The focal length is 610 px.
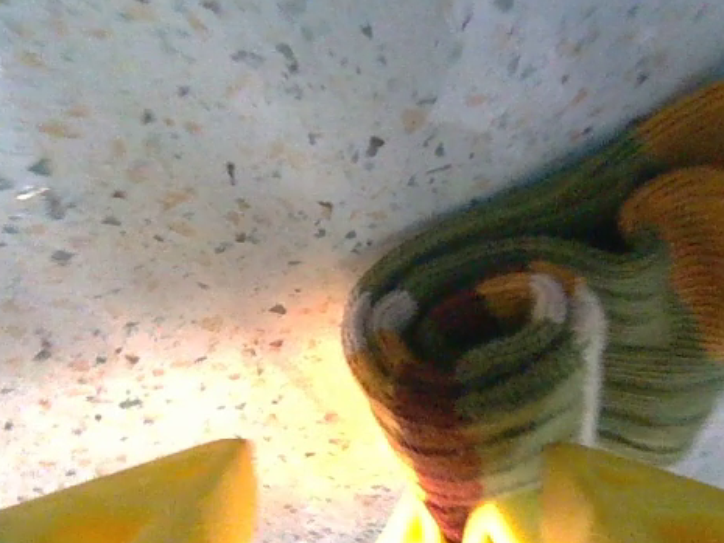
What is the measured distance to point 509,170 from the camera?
98mm

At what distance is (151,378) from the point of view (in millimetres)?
113

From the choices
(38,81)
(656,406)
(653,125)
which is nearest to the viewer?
(38,81)

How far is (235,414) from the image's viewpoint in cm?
12.7

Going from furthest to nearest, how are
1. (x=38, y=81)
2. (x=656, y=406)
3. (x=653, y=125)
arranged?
(x=656, y=406) > (x=653, y=125) > (x=38, y=81)

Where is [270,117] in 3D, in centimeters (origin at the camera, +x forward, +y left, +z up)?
(8.1, 1.2, 2.1)

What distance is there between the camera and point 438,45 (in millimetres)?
79

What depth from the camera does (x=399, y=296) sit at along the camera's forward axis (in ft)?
0.327

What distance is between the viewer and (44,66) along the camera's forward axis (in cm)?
7.0

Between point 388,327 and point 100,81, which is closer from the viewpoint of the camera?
point 100,81

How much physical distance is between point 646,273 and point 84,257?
8.9cm

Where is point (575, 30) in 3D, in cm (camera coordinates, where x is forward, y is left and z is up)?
(8.2, -3.0, 3.4)

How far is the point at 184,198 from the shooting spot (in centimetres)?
8.7

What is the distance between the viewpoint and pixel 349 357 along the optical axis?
0.334 feet

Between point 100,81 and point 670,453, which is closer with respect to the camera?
point 100,81

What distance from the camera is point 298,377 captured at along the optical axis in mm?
123

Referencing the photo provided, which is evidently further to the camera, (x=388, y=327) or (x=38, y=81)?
(x=388, y=327)

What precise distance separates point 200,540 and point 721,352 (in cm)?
9.1

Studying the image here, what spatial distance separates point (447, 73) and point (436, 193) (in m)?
0.021

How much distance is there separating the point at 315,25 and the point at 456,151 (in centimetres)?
3.0

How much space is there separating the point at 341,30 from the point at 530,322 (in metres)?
0.053

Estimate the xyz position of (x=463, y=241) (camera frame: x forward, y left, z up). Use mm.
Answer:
(101, -17, 5)

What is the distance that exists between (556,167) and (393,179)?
0.094 ft
